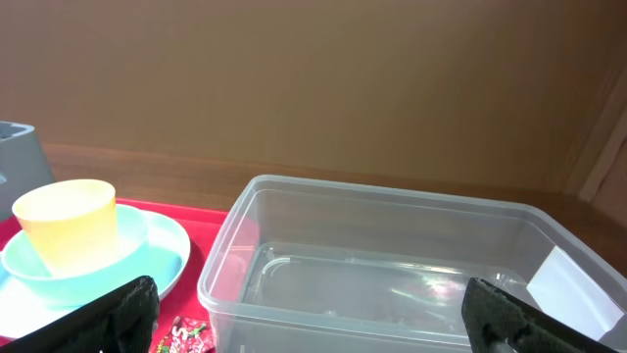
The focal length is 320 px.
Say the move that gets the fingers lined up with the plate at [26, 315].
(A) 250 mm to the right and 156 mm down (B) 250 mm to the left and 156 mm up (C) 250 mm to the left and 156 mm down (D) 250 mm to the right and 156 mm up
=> (C)
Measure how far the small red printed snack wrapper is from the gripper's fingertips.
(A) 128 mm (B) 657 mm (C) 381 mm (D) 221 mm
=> (D)
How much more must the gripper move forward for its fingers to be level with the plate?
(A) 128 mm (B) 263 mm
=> (A)
